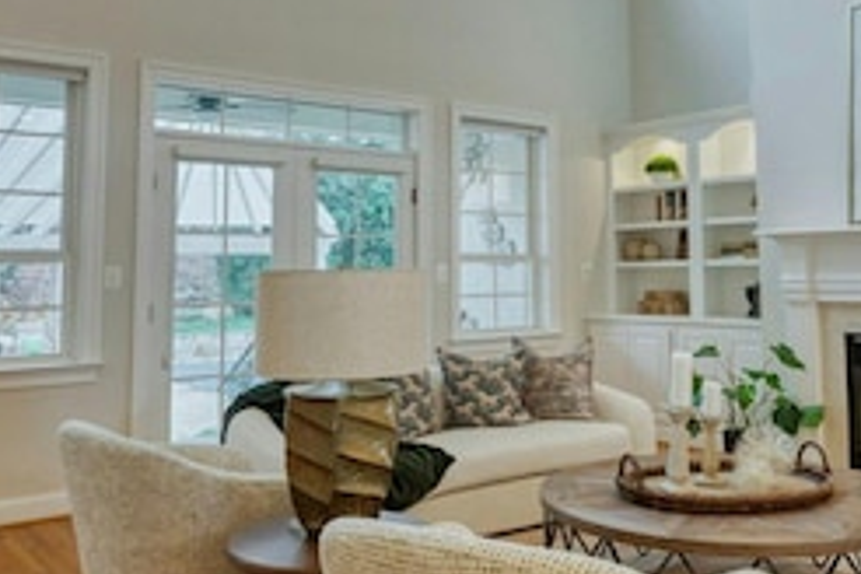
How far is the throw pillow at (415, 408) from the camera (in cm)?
450.8
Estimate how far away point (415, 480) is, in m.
2.910
